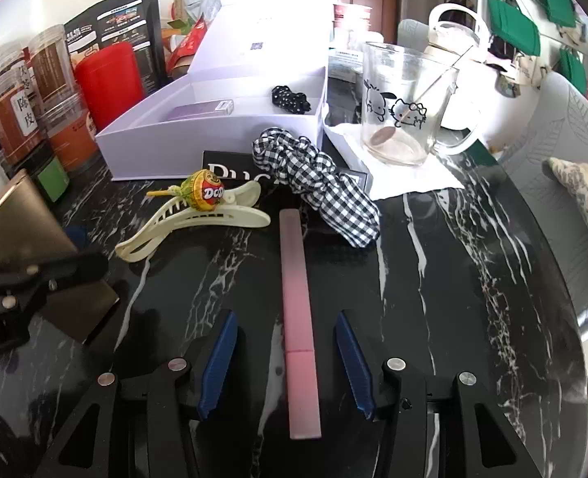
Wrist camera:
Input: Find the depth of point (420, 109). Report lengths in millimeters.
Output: 161 millimeters.
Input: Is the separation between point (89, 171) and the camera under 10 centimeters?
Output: Nope.
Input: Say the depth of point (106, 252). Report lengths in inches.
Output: 6.2 inches.
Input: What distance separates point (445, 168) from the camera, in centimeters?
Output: 22.0 centimeters.
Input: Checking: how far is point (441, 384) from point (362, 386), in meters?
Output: 0.029 meters.
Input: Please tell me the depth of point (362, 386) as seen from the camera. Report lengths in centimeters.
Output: 7.2 centimeters.
